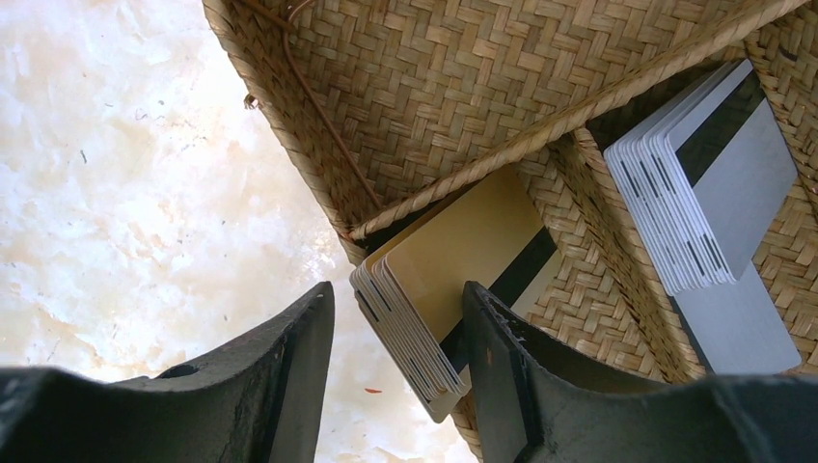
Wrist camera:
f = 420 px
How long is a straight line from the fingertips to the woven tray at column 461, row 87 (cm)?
around 9.7 centimetres
